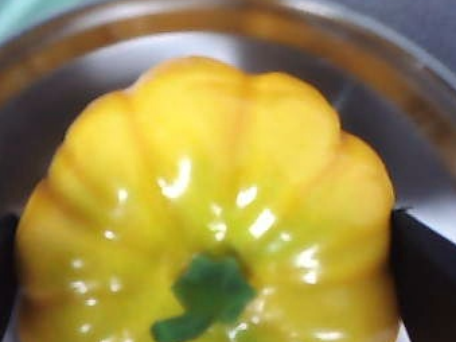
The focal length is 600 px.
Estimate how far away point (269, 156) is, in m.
0.112
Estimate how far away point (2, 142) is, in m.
0.143
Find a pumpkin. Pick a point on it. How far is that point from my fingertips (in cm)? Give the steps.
Where the fingertips would meet: at (208, 233), depth: about 12.3 cm
Pumpkin: at (214, 287), depth: about 10.7 cm
Forward = object depth - fingertip depth = 10.7 - 12.3 = -1.6 cm
Right of the fingertips: about 0.1 cm
Down from the fingertips: about 0.5 cm
Total distance = sqrt(forward^2 + right^2 + down^2) = sqrt((-1.6)^2 + 0.1^2 + 0.5^2) = 1.7 cm
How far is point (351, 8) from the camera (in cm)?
28.5
